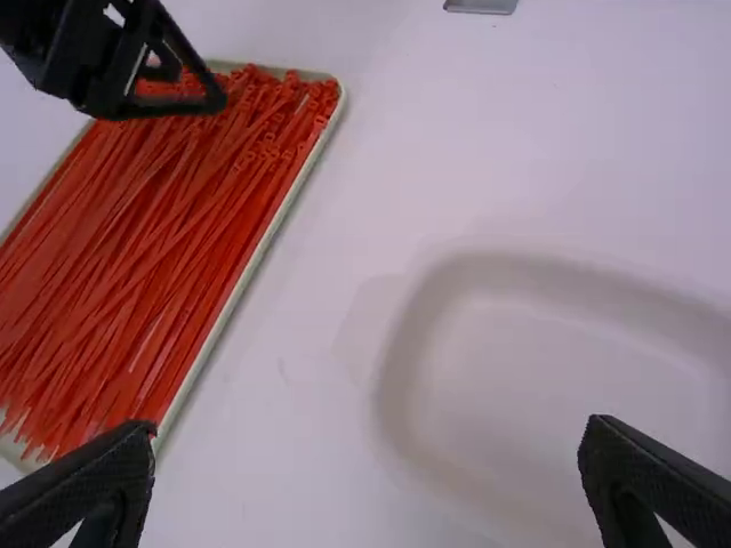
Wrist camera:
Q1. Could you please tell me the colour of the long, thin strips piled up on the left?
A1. Red

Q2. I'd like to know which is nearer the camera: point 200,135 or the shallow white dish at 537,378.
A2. The shallow white dish at 537,378.

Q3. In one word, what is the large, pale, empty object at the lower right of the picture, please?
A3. Tray

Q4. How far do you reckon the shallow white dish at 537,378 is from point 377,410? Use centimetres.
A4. Roughly 9.3 centimetres.

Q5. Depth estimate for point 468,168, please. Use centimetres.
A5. Roughly 32.6 centimetres.

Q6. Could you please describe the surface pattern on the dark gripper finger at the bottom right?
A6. Fine parallel ridges

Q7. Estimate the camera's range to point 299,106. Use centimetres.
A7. Roughly 38.1 centimetres.

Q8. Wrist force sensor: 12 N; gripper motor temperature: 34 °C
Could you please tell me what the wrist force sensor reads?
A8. 12 N

